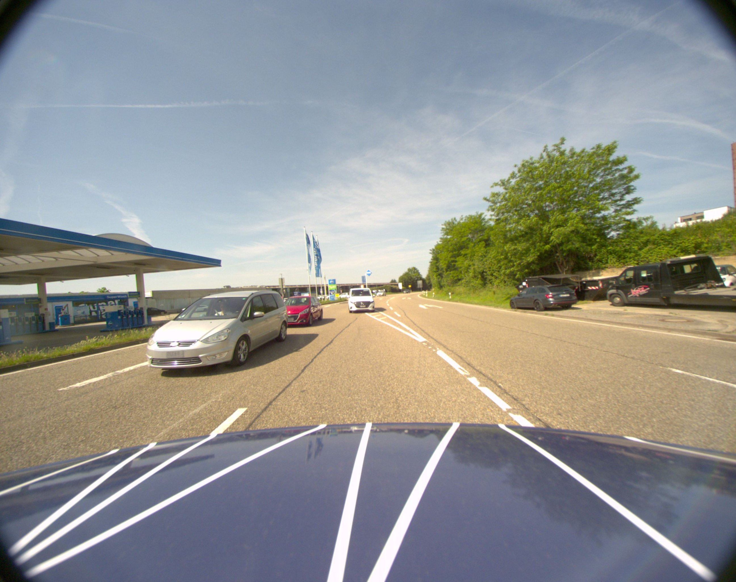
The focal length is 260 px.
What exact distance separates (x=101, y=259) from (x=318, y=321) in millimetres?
17157

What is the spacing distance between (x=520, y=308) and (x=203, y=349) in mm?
18522

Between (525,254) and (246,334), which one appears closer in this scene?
(246,334)

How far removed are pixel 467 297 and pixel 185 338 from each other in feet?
96.8

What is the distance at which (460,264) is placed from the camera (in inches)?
1510

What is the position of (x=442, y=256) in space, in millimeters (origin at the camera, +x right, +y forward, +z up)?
(11458, 40500, 5899)

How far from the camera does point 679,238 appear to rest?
16.7 metres

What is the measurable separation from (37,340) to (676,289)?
115 ft

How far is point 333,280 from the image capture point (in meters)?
44.4

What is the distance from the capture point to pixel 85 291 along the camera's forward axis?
1555 inches

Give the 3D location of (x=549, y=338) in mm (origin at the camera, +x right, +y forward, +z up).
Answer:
(5557, 7973, -1385)

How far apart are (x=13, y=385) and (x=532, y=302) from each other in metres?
19.7

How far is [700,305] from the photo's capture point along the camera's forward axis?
10.5 m

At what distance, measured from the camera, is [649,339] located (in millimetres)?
7412

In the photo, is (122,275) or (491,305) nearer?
(491,305)

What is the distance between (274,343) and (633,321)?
43.5 ft

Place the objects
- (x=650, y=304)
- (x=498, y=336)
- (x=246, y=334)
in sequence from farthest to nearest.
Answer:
(x=650, y=304), (x=498, y=336), (x=246, y=334)

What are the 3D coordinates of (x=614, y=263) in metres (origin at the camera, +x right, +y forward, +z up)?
(18.19, 19.22, 2.30)

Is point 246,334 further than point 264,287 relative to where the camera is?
No

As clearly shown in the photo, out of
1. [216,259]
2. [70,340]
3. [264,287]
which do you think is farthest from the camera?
[264,287]

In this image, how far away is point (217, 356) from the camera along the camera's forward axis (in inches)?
202

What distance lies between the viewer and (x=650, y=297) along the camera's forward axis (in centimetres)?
1196

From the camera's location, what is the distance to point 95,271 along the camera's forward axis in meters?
21.8
